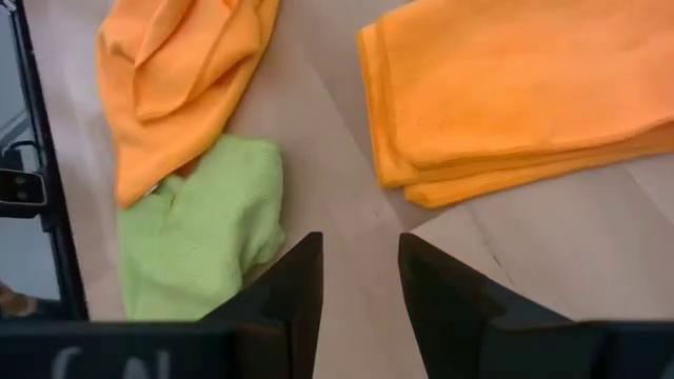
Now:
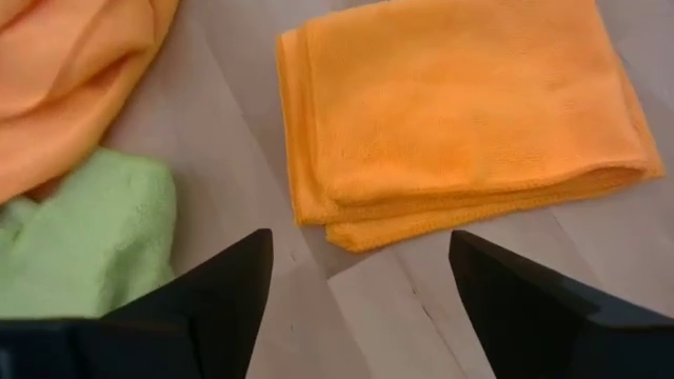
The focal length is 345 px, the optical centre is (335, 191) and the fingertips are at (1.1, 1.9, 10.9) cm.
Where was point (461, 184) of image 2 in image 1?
[528, 145]
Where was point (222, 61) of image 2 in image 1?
[313, 56]
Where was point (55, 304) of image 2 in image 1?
[202, 250]
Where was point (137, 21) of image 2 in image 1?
[248, 31]
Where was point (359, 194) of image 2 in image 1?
[433, 158]
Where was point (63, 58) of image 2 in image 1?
[199, 67]
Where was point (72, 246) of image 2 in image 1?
[209, 208]
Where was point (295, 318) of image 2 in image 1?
[380, 264]
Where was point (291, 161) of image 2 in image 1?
[373, 134]
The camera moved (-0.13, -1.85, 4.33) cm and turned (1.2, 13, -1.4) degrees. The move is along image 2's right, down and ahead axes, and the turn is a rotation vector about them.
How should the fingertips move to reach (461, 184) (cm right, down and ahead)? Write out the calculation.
In image 1: (528, 145)
Lens distortion: small
Corrected for the turn = (528, 145) rotated by (-1.2, -13, 1.4) degrees = (436, 160)
Shift in x = 436 − 461 = -25 px
Pixels from centre = 436 − 335 = 101 px
Depth = (focal length × move right − pixels from centre × move ahead) / shift = (345 × (-0.13) − 101 × 4.33) / (-25) = (-44.85 − 437.33) / (-25) = -482.18 / (-25) = 19.3 cm
Right of the camera = (x − centre x) × depth / focal length = (461 − 335) × 19.3 / 345 = 7.0 cm
Down from the camera = (y − centre y) × depth / focal length = (184 − 191) × 19.3 / 345 = -0.4 cm
From the fingertips = (right, down, depth) − fingertips = (7.0, -0.4, 19.3) − (1.1, 1.9, 10.9) = (5.9, -2.3, 8.4) cm
Would the fingertips close on that exact spot? no
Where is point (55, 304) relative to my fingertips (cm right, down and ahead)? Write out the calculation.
In image 1: (202, 250)
Lens distortion: too large to triangulate
Depth ≈ 20.3 cm
Right of the camera ≈ -16.7 cm
Down from the camera ≈ 6.8 cm
From the fingertips = (right, down, depth) − fingertips = (-16.7, 6.8, 20.3) − (1.1, 1.9, 10.9) = (-17.8, 4.9, 9.4) cm
Would the fingertips close on that exact spot? no
